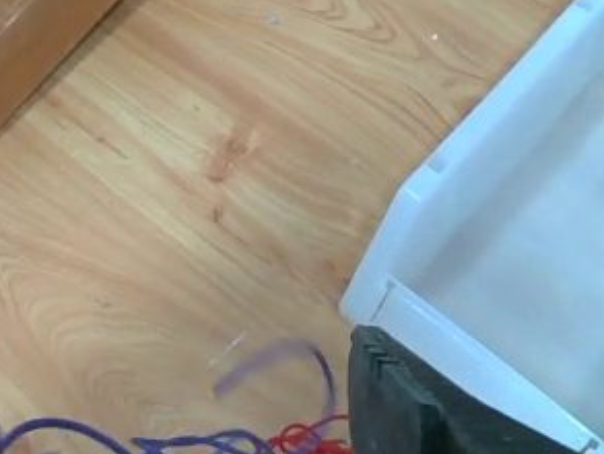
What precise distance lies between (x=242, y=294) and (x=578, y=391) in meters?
0.148

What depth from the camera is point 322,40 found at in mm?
456

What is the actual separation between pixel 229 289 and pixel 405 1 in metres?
0.175

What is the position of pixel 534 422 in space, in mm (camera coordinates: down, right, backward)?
(71, 84, -334)

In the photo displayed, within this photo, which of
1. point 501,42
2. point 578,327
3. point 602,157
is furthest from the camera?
point 501,42

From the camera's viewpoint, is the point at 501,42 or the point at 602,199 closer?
the point at 602,199

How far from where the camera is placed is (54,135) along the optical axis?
17.80 inches

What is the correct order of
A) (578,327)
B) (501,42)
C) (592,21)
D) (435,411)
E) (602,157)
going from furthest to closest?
(501,42)
(602,157)
(578,327)
(592,21)
(435,411)

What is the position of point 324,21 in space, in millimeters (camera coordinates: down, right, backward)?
(-105, 10, -461)

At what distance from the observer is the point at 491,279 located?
1.307ft

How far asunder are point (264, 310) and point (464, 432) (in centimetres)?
30.8

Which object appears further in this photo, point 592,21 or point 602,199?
point 602,199

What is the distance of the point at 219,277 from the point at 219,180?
0.164ft

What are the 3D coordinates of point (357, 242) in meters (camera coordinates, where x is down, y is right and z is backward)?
(0.007, 0.024, -0.413)

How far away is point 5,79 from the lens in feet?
1.427

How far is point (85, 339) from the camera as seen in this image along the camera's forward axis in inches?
16.03

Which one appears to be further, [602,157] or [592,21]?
[602,157]

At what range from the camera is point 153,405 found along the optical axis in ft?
1.287

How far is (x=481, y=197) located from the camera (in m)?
0.401

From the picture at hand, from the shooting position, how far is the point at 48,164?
0.446 meters

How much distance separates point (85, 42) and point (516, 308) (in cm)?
26.1

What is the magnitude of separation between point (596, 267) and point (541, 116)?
6.9cm

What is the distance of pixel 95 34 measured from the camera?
47.3cm
